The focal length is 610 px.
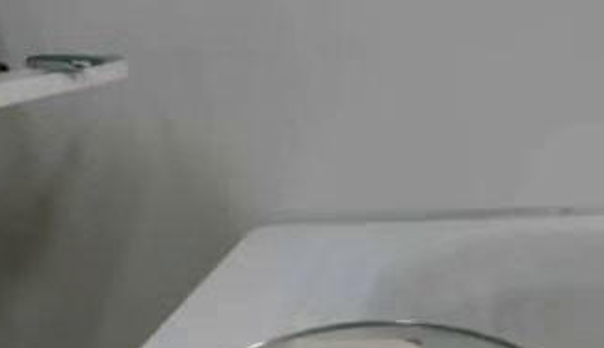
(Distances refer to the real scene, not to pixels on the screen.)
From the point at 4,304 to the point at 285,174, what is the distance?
46.5 centimetres

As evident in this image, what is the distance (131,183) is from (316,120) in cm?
25.3

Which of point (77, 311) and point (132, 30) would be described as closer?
point (132, 30)

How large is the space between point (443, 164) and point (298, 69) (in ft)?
0.629

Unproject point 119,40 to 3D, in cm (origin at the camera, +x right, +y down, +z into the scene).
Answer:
(-21.0, -15.3, 74.0)

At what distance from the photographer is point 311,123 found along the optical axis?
2.303 ft

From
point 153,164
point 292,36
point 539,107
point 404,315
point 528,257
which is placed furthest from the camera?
point 153,164

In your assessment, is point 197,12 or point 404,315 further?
point 197,12

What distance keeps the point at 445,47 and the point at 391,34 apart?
5.8 centimetres

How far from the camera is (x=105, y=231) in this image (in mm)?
804

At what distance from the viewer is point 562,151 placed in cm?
63.5

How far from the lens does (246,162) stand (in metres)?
0.734

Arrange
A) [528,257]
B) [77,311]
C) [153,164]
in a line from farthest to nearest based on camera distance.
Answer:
[77,311] > [153,164] > [528,257]

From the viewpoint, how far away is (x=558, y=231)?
59.9cm

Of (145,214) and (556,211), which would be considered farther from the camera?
(145,214)

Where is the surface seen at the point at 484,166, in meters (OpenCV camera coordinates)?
(0.200, -0.008, 0.661)

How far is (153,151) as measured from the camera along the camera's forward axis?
2.497 feet

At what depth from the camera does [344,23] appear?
2.182ft

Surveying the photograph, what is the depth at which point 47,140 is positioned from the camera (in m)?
0.793

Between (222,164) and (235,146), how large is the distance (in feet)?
0.095

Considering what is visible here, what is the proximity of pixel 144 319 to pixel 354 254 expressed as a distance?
35.6 centimetres

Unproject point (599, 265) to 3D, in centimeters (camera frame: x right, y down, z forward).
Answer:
(26.3, 8.0, 51.7)

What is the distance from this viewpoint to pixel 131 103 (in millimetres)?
754
